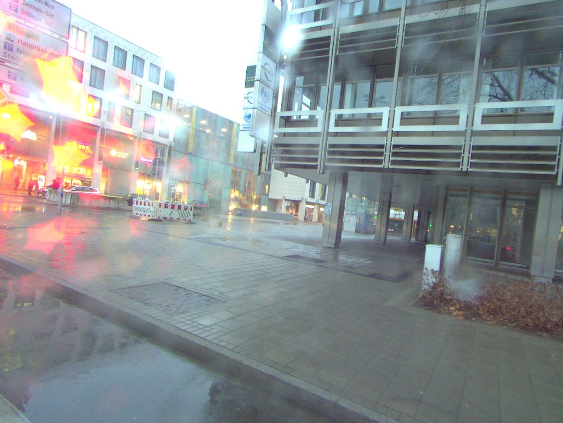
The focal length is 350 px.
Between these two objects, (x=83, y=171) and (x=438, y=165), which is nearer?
(x=438, y=165)

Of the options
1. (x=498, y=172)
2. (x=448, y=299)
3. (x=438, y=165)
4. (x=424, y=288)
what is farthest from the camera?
(x=438, y=165)

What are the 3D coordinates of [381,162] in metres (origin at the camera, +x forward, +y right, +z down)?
(13.00, 3.80, -1.78)

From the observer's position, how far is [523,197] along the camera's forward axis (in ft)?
43.5

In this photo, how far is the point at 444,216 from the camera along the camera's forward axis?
14.5 metres

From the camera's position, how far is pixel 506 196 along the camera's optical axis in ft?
43.7

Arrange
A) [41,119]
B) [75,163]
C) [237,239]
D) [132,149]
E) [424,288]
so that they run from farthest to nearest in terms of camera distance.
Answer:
[132,149] → [75,163] → [41,119] → [237,239] → [424,288]

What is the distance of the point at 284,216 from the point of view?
6625cm

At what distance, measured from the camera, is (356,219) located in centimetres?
4216

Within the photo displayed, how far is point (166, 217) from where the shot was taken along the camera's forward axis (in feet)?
66.7

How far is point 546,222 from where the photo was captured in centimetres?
1046

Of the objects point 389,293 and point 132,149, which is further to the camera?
point 132,149

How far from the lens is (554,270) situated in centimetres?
1028

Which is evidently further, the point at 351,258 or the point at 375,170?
the point at 375,170

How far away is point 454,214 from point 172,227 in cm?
1661

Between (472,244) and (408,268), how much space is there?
5024 mm

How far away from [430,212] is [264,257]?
2801cm

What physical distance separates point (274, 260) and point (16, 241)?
637cm

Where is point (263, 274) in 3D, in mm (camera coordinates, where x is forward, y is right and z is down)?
(7631, -388, 1320)

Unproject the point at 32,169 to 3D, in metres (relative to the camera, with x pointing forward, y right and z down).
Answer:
(52.26, -35.43, -5.72)

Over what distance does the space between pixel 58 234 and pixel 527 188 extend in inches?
643

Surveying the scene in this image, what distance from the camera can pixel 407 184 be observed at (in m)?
15.8

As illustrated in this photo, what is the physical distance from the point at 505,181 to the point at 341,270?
29.4 feet
